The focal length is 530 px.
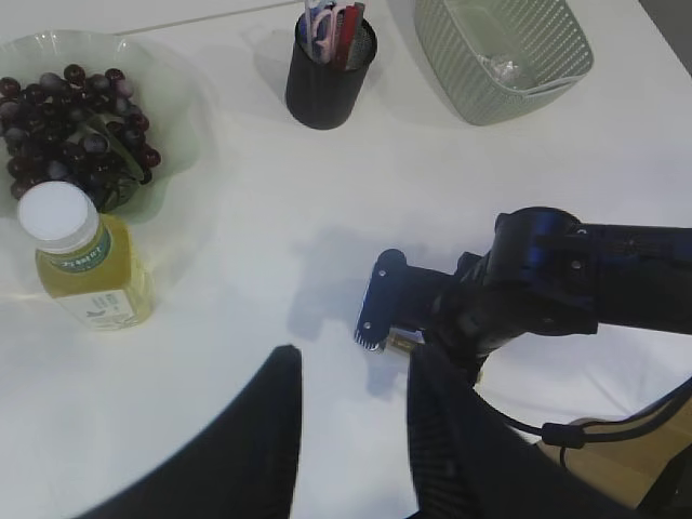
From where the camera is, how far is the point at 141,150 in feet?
1.715

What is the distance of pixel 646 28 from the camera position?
786 millimetres

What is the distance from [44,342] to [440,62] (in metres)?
0.516

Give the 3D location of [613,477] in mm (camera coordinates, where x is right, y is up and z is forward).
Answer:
(268, -237, 539)

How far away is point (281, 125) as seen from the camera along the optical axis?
23.63 inches

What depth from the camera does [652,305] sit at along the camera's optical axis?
0.281 meters

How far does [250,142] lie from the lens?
1.920 feet

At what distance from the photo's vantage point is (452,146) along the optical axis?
639 millimetres

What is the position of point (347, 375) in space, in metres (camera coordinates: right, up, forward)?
(0.001, -0.130, 0.516)

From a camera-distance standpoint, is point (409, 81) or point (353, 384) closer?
point (353, 384)

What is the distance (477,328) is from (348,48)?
1.075ft

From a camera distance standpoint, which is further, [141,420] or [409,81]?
[409,81]

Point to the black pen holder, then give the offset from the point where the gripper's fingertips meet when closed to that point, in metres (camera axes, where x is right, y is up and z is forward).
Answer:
[325, 76], offset (-0.023, 0.194, 0.403)

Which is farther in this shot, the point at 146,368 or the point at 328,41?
the point at 328,41

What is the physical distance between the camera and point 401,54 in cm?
67.3

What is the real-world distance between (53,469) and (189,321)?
15.8 cm

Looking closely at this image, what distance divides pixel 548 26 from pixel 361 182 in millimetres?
315

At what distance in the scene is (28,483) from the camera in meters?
0.434
